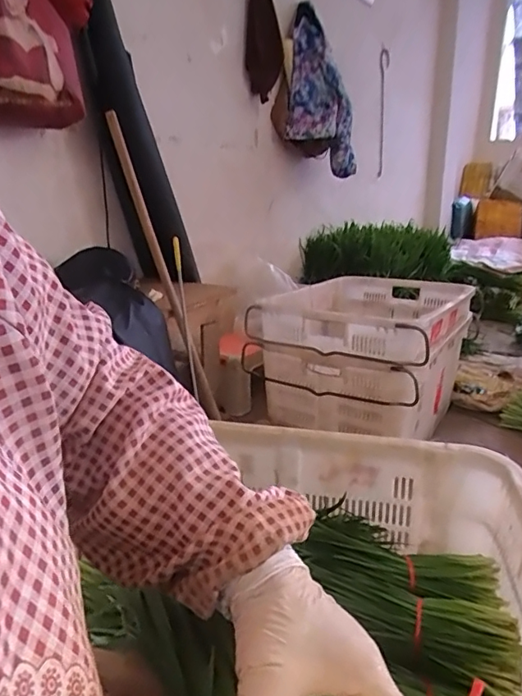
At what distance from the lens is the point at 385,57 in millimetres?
2398

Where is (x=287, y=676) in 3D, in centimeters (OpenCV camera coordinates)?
(1.3, 16.0, 24.5)

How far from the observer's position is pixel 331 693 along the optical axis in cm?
24.7

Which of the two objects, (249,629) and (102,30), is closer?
(249,629)

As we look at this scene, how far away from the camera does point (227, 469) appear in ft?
1.046

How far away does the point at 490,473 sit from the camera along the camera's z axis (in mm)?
754

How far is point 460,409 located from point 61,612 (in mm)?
1844

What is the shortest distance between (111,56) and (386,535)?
1.236 metres

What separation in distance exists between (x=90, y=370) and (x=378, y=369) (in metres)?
1.000

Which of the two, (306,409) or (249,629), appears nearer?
(249,629)

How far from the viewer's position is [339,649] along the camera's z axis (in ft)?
0.855

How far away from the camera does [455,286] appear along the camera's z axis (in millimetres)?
1741

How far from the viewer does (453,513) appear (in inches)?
31.21

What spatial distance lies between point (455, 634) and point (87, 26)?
1.381 m

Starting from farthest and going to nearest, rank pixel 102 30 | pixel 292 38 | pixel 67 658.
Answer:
pixel 292 38 > pixel 102 30 > pixel 67 658

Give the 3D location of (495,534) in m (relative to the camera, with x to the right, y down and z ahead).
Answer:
(0.348, 0.277, 0.748)

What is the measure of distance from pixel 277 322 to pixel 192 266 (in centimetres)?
33.3

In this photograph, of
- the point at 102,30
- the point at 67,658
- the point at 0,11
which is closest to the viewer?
the point at 67,658

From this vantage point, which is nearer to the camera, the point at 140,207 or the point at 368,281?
the point at 140,207

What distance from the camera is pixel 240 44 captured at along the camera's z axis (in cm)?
167.0

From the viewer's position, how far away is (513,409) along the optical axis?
1.720m

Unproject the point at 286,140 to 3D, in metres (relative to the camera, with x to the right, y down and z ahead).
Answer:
(0.104, -0.834, 2.025)

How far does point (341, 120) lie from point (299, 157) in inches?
8.65
